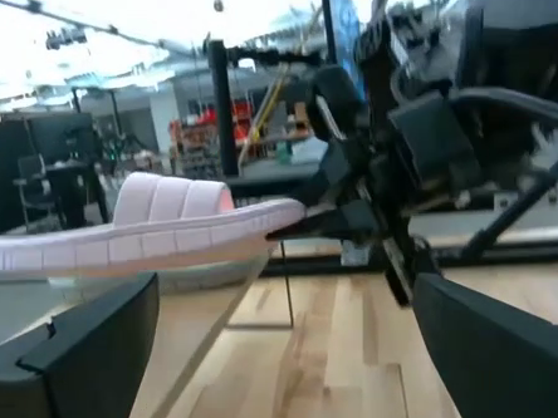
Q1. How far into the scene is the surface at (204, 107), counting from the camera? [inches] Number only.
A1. 189.6

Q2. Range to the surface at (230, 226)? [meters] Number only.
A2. 0.273

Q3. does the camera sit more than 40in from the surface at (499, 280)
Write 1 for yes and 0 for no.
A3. 0

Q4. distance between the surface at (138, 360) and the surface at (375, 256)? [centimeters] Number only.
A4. 67.5

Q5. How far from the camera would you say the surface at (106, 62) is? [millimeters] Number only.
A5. 4571

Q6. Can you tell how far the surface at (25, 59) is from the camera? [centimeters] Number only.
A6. 439.4

